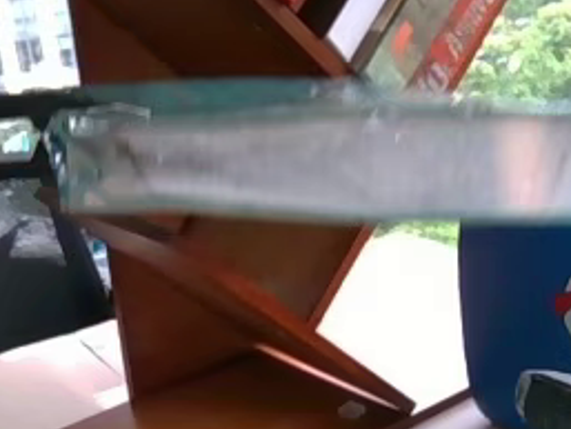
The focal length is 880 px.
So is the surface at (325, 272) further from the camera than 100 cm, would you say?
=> nope
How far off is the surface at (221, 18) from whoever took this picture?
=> 49 cm
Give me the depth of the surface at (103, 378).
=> 69 cm
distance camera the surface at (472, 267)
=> 54 cm
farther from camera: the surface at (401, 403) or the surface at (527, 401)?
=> the surface at (401, 403)
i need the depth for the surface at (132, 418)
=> 60 cm
